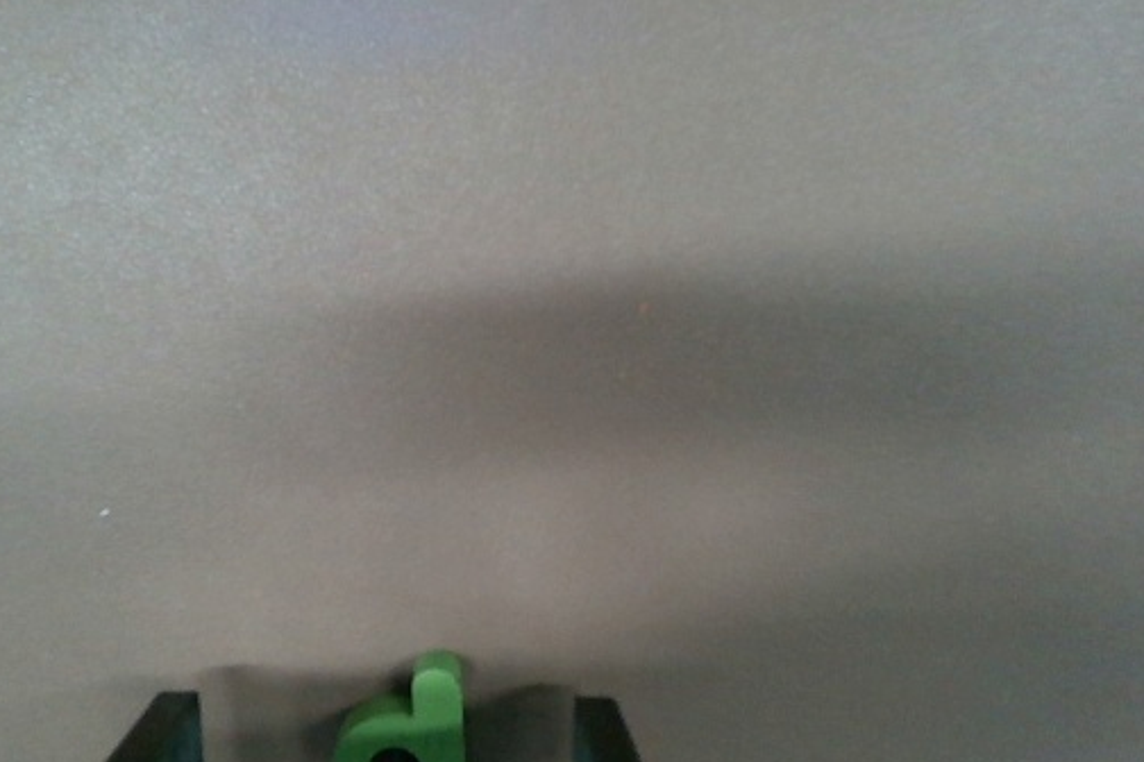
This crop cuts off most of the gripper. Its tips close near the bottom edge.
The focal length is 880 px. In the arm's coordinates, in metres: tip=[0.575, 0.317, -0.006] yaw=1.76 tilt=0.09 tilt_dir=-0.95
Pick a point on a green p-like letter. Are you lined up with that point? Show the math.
Green p-like letter: at (402, 747)
Where the gripper would land: (392, 735)
Error right in the picture ≈ 0.003 m
Error up in the picture ≈ 0.003 m
Picture right, in the arm's axes = (cos(yaw), sin(yaw)) = (cos(1.76), sin(1.76)) = (-0.188, 0.982)
Picture up, in the arm's axes = (-sin(yaw), cos(yaw)) = (-0.982, -0.188)
Move = error right · picture right + error up · picture up = 0.003 · (-0.188, 0.982) + 0.003 · (-0.982, -0.188) = (-0.004, 0.002) m
New position = tip + move = (0.575, 0.317) + (-0.004, 0.002) = (0.571, 0.319) m
Length of the move = √((-0.004)² + 0.002²) = 0.004 m
Lined up (within 0.02 m)? 0.004 < 0.02, so yes
